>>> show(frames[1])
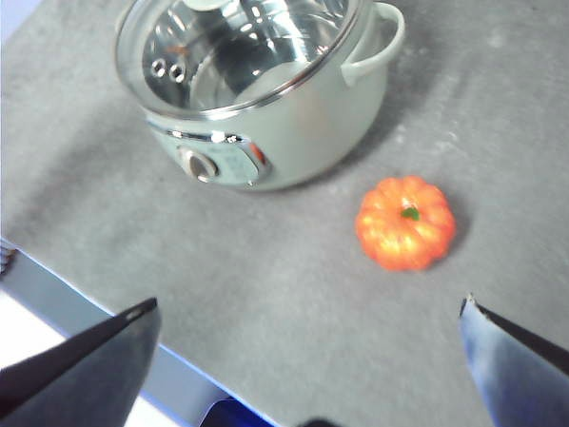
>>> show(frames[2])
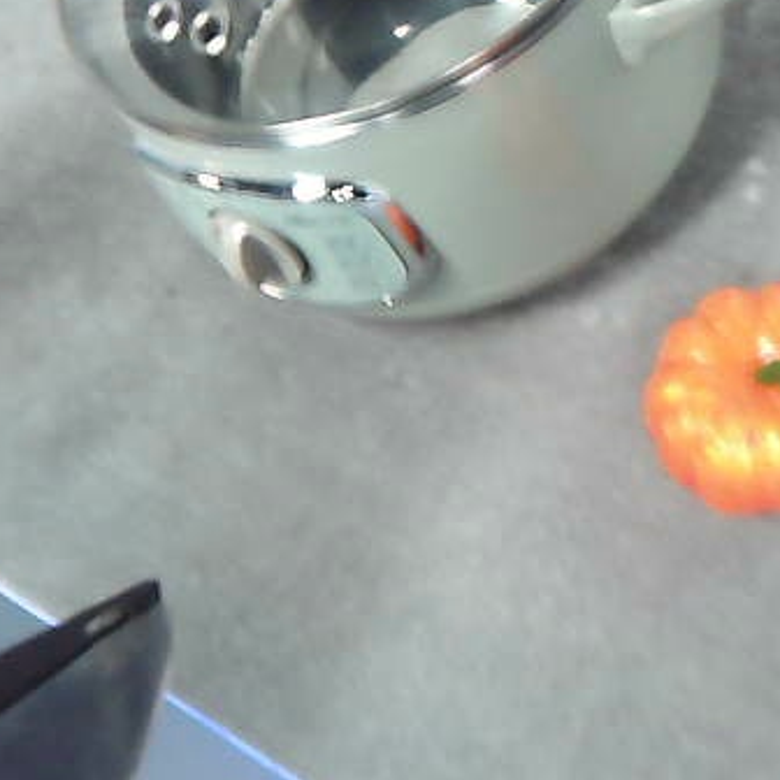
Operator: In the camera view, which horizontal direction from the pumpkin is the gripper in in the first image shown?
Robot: Left
